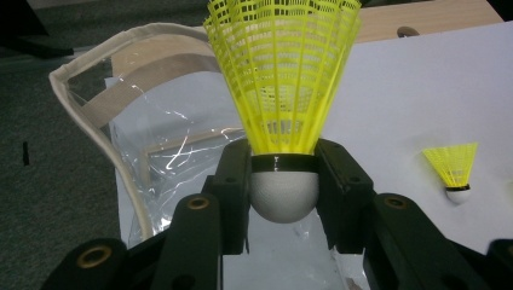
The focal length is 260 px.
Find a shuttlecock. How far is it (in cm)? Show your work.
Position in the image: (451, 158)
Opposite edges: (449, 146), (456, 202)
Size in pixels = √((456 - 449)² + (202 - 146)²) = 56 px
True size ≈ 7.9 cm
Depth = focal length · true size / size in pixels = 260 · 7.9 / 56 = 36.7 cm
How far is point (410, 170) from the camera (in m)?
0.378
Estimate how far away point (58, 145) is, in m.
1.006
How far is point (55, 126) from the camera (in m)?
1.033
